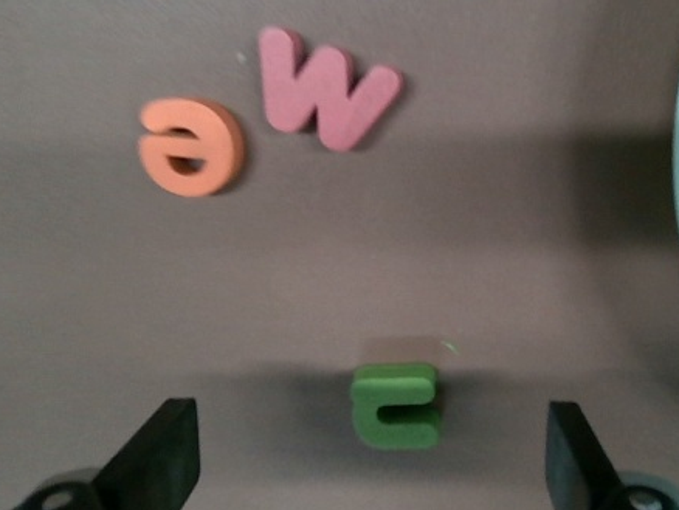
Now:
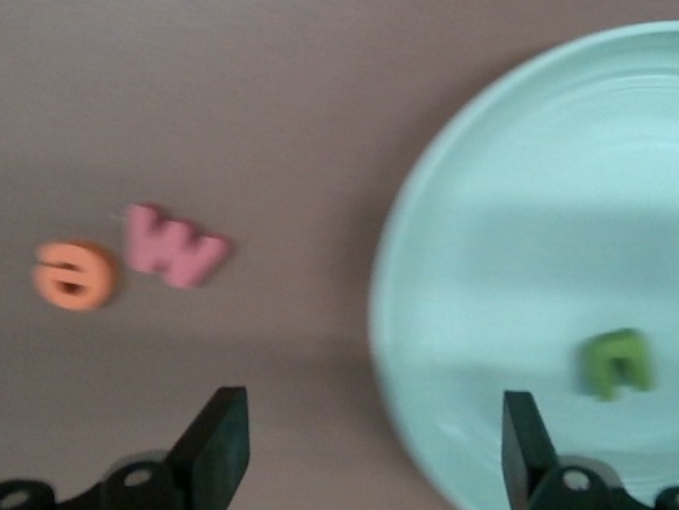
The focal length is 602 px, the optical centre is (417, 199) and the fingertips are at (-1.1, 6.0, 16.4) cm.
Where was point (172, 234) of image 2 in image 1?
[323, 69]
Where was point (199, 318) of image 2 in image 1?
[366, 196]
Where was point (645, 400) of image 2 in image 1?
out of view
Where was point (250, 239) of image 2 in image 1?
[431, 72]
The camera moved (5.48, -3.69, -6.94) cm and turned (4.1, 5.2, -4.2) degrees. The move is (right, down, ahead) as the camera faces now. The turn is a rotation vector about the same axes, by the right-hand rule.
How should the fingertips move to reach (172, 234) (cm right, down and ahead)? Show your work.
Match in image 1: (323, 69)
Lens distortion: small
Corrected for the turn = (323, 69) rotated by (-4.1, -5.2, 4.2) degrees = (276, 103)
Shift in y = 103 − 234 = -131 px
Pixels from centre = 103 − 199 = -96 px
Depth = (focal length × move down − pixels from centre × move ahead) ÷ shift = (602 × (-3.69) − (-96) × (-6.94)) ÷ (-131) = (-2221.38 − 666.24) ÷ (-131) = -2887.62 ÷ (-131) = 22.0 cm
Right of the camera = (x − centre x) × depth ÷ focal length = (172 − 417) × 22.0 ÷ 602 = -9.0 cm
Down from the camera = (y − centre y) × depth ÷ focal length = (234 − 199) × 22.0 ÷ 602 = 1.3 cm
From the fingertips = (right, down, depth) − fingertips = (-9.0, 1.3, 22.0) − (-1.1, 6.0, 16.4) = (-7.9, -4.7, 5.6) cm
Is that point where the fingertips would close? no
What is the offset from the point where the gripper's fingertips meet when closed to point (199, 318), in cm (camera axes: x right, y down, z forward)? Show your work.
Match in image 1: (366, 196)
Lens distortion: small
Corrected for the turn = (366, 196) rotated by (-4.1, -5.2, 4.2) degrees = (309, 234)
Shift in x = 309 − 199 = 110 px
Pixels from centre = 309 − 417 = -108 px
Depth = (focal length × move right − pixels from centre × move ahead) ÷ shift = (602 × 5.48 − (-108) × (-6.94)) ÷ 110 = (3298.96 − 749.52) ÷ 110 = 2549.44 ÷ 110 = 23.2 cm
Right of the camera = (x − centre x) × depth ÷ focal length = (199 − 417) × 23.2 ÷ 602 = -8.4 cm
Down from the camera = (y − centre y) × depth ÷ focal length = (318 − 199) × 23.2 ÷ 602 = 4.6 cm
From the fingertips = (right, down, depth) − fingertips = (-8.4, 4.6, 23.2) − (-1.1, 6.0, 16.4) = (-7.3, -1.4, 6.8) cm
Is that point where the fingertips would close? no
